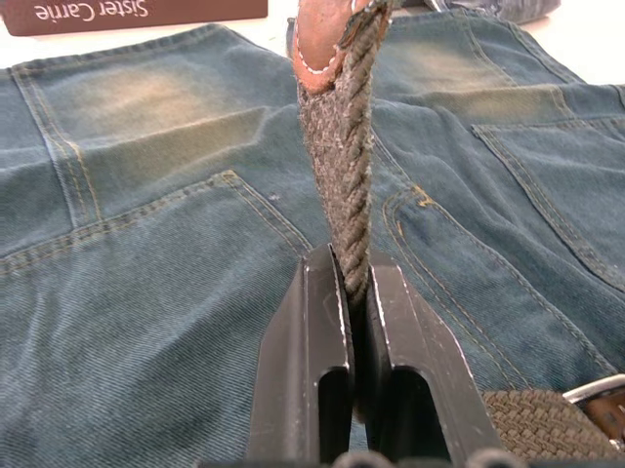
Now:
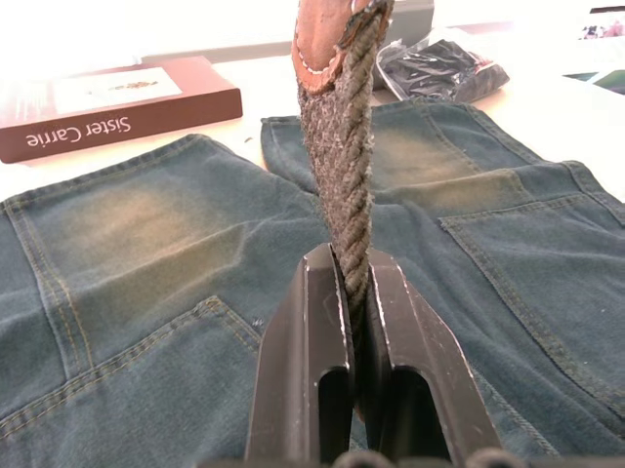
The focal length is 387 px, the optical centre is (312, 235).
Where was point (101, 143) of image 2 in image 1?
[116, 27]
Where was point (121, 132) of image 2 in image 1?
[137, 16]
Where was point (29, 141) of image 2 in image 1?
[38, 13]
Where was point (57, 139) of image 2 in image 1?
[68, 15]
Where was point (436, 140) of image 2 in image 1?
[473, 56]
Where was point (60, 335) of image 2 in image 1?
[68, 189]
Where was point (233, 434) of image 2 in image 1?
[244, 290]
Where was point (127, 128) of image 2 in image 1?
[144, 12]
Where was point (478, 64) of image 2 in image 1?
out of view
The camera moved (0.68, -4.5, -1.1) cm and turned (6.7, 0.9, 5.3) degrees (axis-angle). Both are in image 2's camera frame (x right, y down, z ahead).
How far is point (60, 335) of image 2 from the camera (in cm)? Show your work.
Same point in image 1: (68, 189)
Lens distortion: small
With the camera's turn undone = (68, 189) rotated by (-6.7, -0.9, -5.3) degrees = (59, 257)
Disparity in y = 257 - 335 = -78 px
Pixels from centre = 257 - 235 = 22 px
Depth = (focal length × move down - pixels from centre × move ahead) / disparity = (387 × (-4.5) - 22 × (-1.1)) / (-78) = (-1741.5 - (-24.2)) / (-78) = -1717.3 / (-78) = 22.0 cm
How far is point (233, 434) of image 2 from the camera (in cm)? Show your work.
Same point in image 1: (244, 290)
Lens distortion: small
With the camera's turn undone = (244, 290) rotated by (-6.7, -0.9, -5.3) degrees = (244, 344)
Disparity in y = 344 - 434 = -90 px
Pixels from centre = 344 - 235 = 109 px
Depth = (focal length × move down - pixels from centre × move ahead) / disparity = (387 × (-4.5) - 109 × (-1.1)) / (-90) = (-1741.5 - (-119.9)) / (-90) = -1621.6 / (-90) = 18.0 cm
